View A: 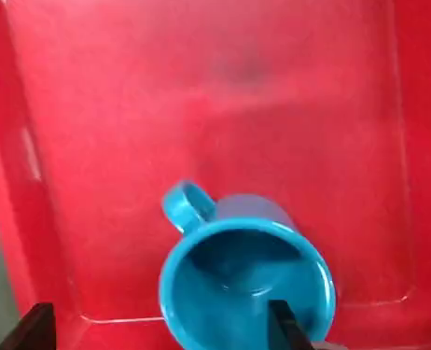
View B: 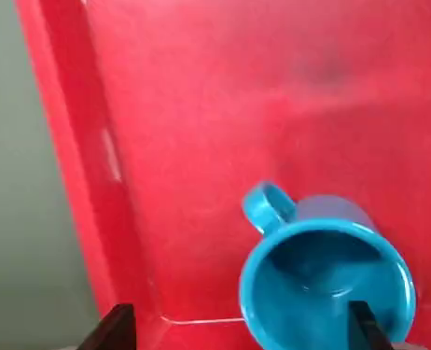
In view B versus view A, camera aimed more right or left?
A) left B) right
A) left
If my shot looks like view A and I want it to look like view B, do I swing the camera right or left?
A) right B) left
B) left
